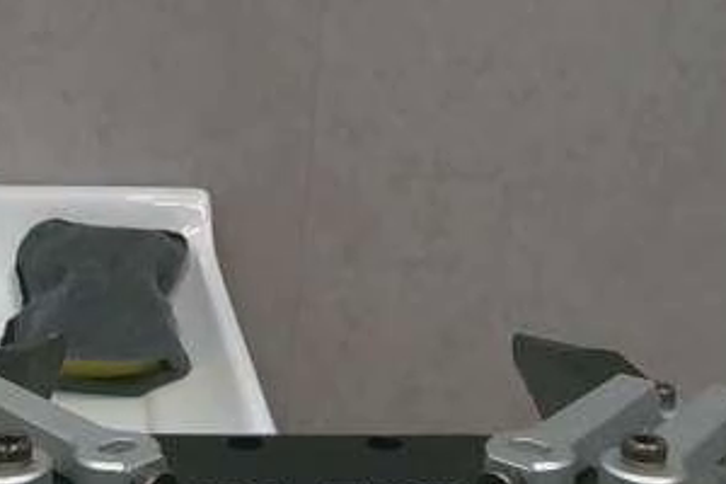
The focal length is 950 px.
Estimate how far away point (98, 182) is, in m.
0.688
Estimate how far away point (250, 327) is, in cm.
74.7
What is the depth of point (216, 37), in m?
0.671
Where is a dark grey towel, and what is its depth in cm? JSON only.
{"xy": [98, 284], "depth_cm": 57.4}
